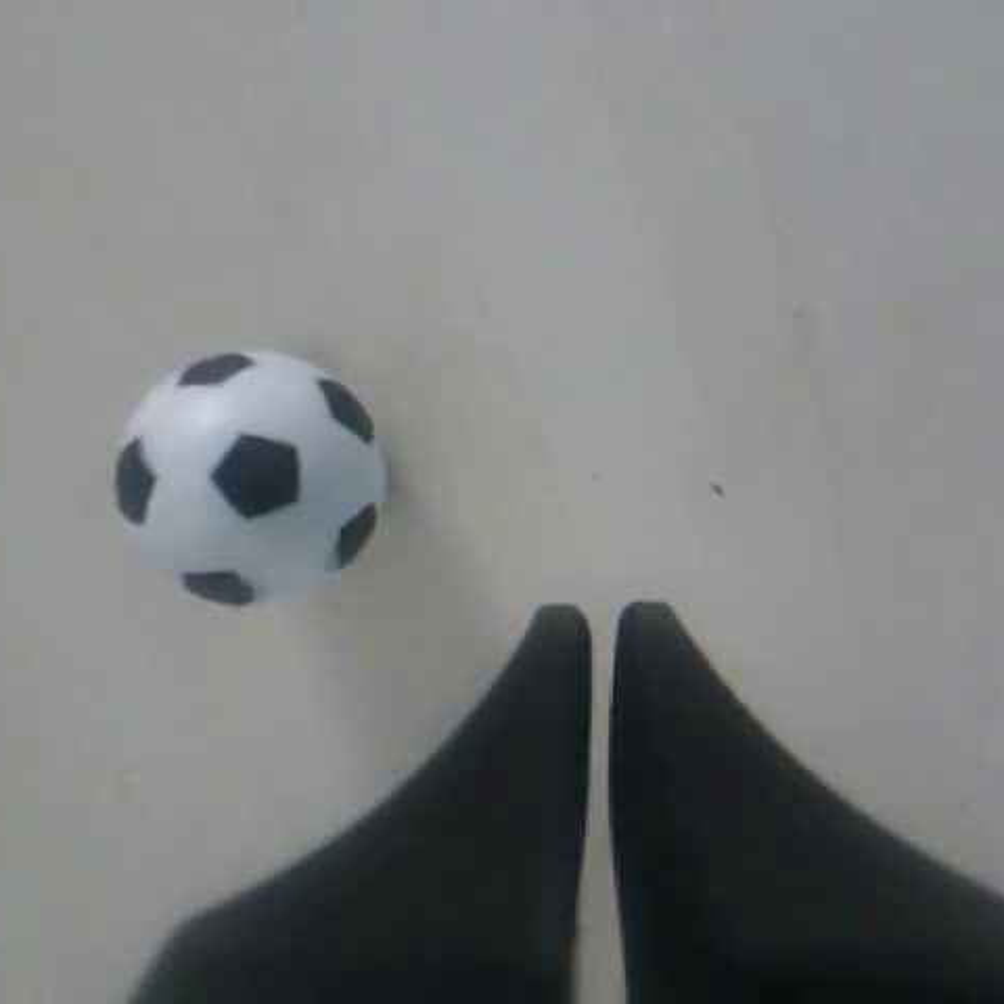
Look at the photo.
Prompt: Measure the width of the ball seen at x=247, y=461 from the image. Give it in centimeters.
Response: About 3.4 centimeters

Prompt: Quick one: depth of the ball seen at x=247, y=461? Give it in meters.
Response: About 0.131 meters

